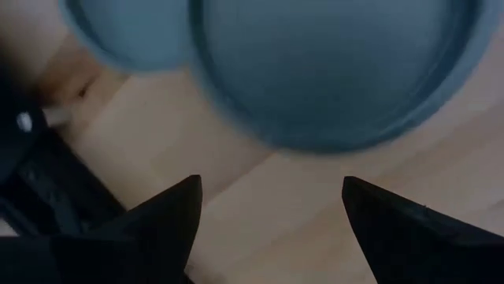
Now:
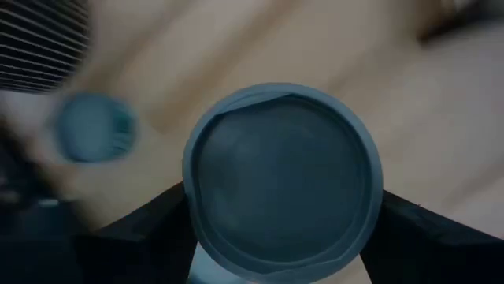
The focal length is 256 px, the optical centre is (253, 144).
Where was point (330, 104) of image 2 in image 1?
moved
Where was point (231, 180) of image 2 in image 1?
moved
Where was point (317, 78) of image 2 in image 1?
out of view
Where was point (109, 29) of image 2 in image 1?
out of view
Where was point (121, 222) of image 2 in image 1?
on the gripper
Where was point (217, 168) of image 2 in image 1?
moved
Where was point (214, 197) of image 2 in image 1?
moved
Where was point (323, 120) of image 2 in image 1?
moved
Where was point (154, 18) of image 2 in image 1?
out of view
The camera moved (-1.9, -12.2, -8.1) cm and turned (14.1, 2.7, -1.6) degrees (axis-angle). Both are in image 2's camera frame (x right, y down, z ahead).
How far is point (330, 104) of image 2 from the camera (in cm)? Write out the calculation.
In image 1: it moved, so can't triangulate
Estimated depth ~ 7.7 cm
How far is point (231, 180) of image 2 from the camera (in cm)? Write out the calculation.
In image 1: it moved, so can't triangulate
Estimated depth ~ 9.0 cm
